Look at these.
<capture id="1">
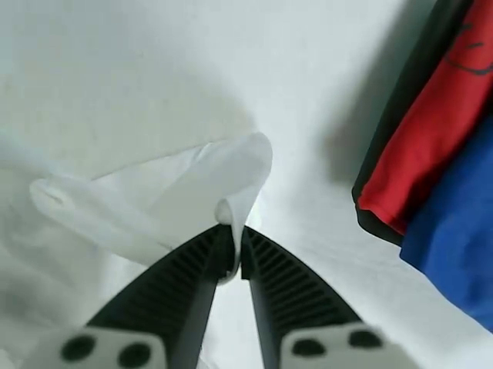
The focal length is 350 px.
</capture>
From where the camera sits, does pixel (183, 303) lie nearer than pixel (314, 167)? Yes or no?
yes
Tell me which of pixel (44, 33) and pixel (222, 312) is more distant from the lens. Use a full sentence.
Ranking pixel (44, 33) and pixel (222, 312) by depth, the farther comes out as pixel (222, 312).
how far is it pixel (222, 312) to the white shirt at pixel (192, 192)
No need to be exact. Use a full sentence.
Going straight from pixel (222, 312) to the white shirt at pixel (192, 192) covers 0.09 m.
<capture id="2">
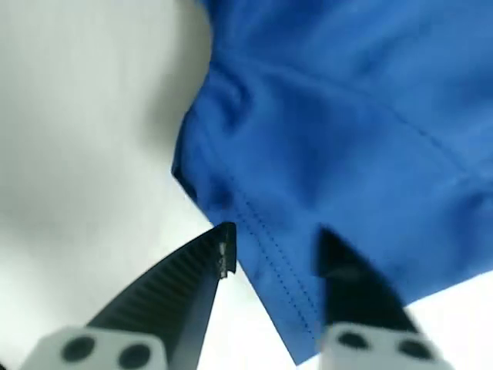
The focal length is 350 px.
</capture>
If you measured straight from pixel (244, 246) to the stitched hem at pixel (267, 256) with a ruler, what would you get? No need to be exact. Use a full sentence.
The distance from pixel (244, 246) to the stitched hem at pixel (267, 256) is 0.01 m.
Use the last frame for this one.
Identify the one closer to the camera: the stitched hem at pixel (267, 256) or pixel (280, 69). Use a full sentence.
Comparing the stitched hem at pixel (267, 256) with pixel (280, 69), the nearer to the camera is pixel (280, 69).
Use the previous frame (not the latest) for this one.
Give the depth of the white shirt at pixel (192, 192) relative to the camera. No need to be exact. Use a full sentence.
The estimated depth of the white shirt at pixel (192, 192) from the camera is 0.22 m.
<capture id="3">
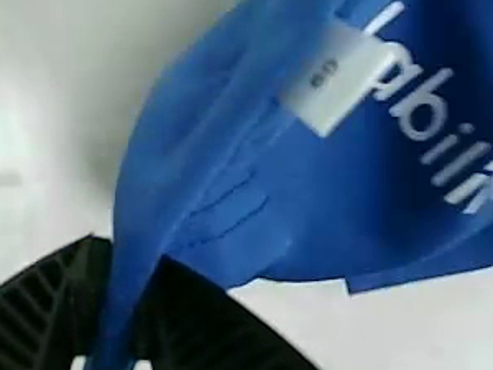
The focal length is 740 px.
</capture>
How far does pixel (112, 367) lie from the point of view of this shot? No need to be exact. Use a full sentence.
The depth at pixel (112, 367) is 0.13 m.
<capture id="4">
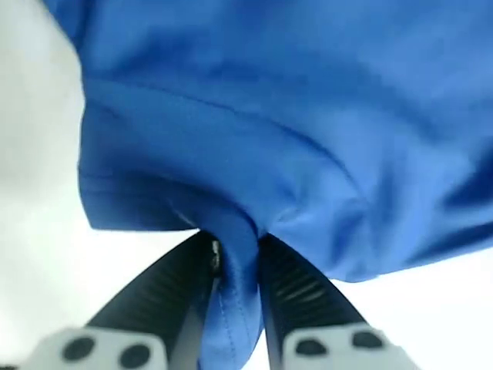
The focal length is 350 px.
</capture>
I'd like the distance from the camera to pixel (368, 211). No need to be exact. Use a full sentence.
The camera sees pixel (368, 211) at a depth of 0.14 m.
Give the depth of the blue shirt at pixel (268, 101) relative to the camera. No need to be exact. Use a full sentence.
From the look of it, the blue shirt at pixel (268, 101) is 0.12 m from the camera.
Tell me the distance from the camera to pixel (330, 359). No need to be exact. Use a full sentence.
From the look of it, pixel (330, 359) is 0.07 m from the camera.
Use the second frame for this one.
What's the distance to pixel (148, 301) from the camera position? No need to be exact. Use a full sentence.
Seen from the camera, pixel (148, 301) lies at a depth of 0.09 m.
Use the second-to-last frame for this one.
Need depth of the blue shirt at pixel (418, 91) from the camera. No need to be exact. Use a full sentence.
The camera is separated from the blue shirt at pixel (418, 91) by 0.21 m.
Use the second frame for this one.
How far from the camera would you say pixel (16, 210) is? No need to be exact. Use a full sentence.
From the look of it, pixel (16, 210) is 0.14 m from the camera.
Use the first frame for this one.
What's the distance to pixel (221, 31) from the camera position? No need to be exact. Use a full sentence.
The estimated depth of pixel (221, 31) from the camera is 0.21 m.
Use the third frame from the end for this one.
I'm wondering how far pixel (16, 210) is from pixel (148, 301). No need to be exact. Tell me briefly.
Straight-line distance, pixel (148, 301) to pixel (16, 210): 0.09 m.
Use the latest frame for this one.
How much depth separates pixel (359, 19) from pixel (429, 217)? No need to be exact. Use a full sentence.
Along the optical axis, pixel (429, 217) is offset behind pixel (359, 19) by 0.03 m.
